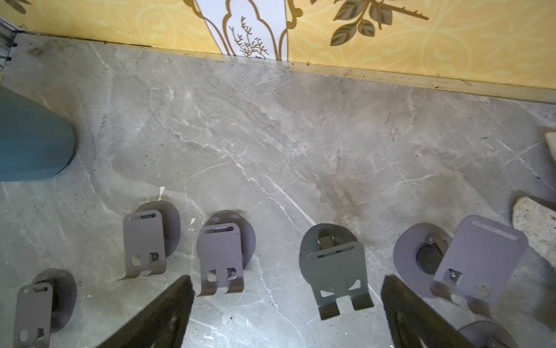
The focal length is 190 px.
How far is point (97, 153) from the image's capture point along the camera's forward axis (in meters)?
0.324

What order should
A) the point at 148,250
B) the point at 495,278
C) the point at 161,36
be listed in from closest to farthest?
the point at 495,278, the point at 148,250, the point at 161,36

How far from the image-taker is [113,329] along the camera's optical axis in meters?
0.279

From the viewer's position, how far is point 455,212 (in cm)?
26.9

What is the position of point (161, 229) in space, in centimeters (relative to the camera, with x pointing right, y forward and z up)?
(-17.3, 27.6, -7.1)

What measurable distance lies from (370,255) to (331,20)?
0.993 ft

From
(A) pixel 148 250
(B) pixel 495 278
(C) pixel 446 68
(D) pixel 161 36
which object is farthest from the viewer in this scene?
(D) pixel 161 36

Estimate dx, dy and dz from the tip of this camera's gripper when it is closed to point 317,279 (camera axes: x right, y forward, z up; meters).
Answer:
(0.033, 0.100, -0.046)

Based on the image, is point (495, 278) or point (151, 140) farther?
point (151, 140)

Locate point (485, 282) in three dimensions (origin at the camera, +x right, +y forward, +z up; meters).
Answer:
(0.200, 0.193, -0.100)

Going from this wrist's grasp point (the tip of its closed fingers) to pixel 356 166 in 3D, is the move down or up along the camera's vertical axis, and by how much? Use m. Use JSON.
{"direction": "up", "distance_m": 0.062}

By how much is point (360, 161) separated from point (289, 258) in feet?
0.545

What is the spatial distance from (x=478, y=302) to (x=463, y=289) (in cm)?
1.7

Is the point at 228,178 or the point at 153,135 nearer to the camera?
the point at 228,178

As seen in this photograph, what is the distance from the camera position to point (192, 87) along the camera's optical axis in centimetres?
33.1

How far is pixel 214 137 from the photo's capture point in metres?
0.313

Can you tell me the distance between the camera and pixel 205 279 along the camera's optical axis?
263 millimetres

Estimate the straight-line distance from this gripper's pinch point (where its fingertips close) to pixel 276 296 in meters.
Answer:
0.203

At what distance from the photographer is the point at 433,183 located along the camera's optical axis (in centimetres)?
27.7

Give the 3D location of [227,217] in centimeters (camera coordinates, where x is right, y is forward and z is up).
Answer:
(-8.4, 29.1, -5.9)

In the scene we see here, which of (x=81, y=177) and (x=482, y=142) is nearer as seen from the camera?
(x=482, y=142)

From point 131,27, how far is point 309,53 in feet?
0.984

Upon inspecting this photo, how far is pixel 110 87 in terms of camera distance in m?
0.343

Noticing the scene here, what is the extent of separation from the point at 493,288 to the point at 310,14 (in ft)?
1.166

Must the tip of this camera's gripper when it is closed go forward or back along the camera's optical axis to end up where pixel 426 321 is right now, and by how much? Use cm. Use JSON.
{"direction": "back", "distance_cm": 2.8}

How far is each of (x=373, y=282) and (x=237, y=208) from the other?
0.692 feet

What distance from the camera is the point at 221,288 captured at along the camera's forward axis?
0.909ft
